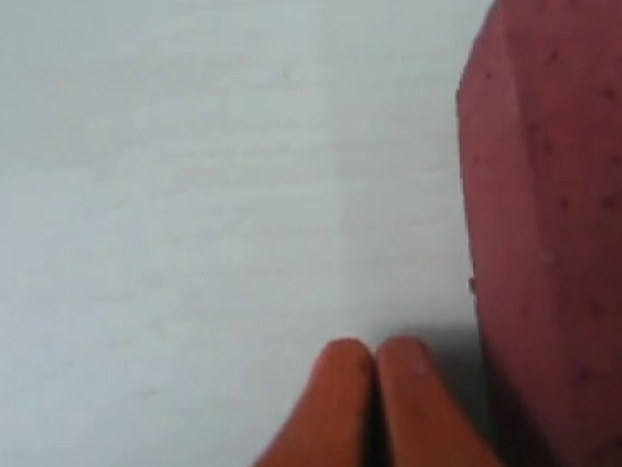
Q1. Judge whether the surface at column 575, row 40 lies more than 20 cm away from the camera. Return a boolean.
A1. false

Q2. Judge whether the surface at column 48, row 366 lies more than 7.3 cm away from the camera. Return a boolean.
A2. true

Q3. Judge whether the surface at column 593, row 324 lies more than 4 cm away from the camera. Return a boolean.
A3. true

Q4. Judge whether the surface at column 557, row 175 lies more than 6.5 cm away from the camera. Return a boolean.
A4. true

